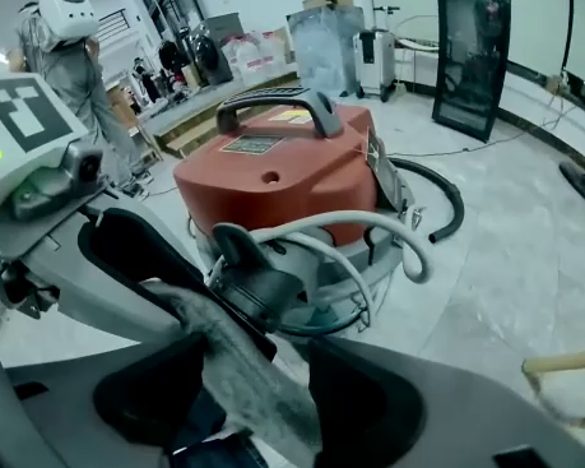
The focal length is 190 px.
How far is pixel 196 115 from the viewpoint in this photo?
4.914 feet

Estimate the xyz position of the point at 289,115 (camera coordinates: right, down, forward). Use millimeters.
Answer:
(1, -153, 229)

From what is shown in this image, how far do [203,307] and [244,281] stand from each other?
3.4 cm

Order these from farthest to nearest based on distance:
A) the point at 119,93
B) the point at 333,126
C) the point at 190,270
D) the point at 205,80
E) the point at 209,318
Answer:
the point at 205,80, the point at 119,93, the point at 333,126, the point at 190,270, the point at 209,318

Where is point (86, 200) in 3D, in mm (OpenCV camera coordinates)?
(-135, -25, 82)

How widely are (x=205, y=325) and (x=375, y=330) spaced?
466 mm

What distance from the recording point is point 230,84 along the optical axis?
1.93 metres

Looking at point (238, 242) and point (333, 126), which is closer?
point (238, 242)

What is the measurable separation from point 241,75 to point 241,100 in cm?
253.9

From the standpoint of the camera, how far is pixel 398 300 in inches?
18.92

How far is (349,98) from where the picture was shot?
154.1cm

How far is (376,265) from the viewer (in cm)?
19.3

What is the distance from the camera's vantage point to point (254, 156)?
156mm

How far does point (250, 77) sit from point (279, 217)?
8.070ft

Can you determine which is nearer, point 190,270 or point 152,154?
point 190,270

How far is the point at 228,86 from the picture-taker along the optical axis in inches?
75.17

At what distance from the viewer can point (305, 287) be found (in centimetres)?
15.2
